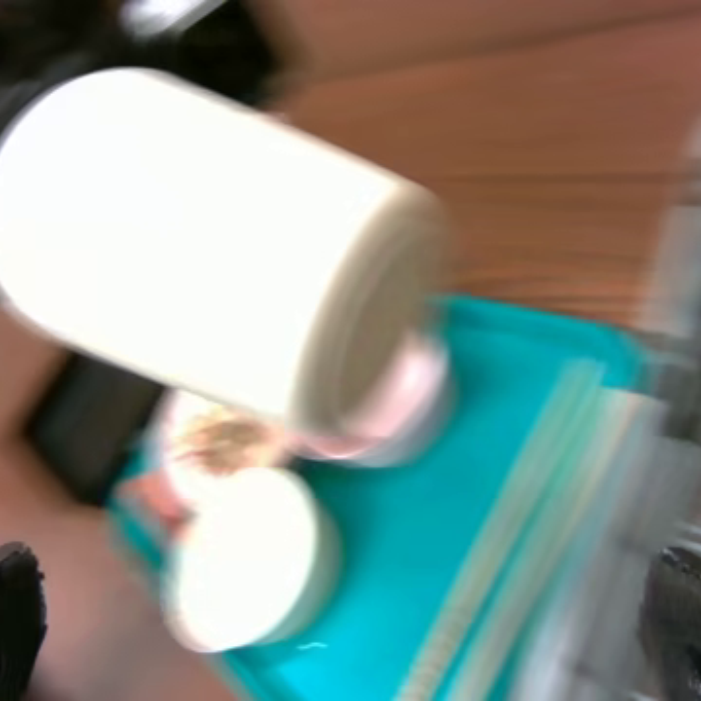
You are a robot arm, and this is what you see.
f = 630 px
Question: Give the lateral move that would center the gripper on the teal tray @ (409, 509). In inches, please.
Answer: 1.7 in to the right to line up with the teal tray @ (409, 509).

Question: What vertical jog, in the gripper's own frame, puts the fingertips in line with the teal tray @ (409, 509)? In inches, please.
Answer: The up/down move of the end effector in its own frame that lines it up with the teal tray @ (409, 509) is 7.6 in down.

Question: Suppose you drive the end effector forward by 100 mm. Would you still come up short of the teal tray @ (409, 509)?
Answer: Yes.

